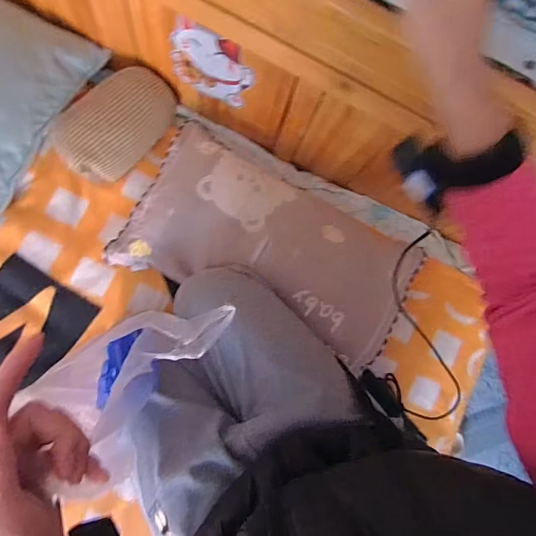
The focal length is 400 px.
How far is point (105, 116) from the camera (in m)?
0.684
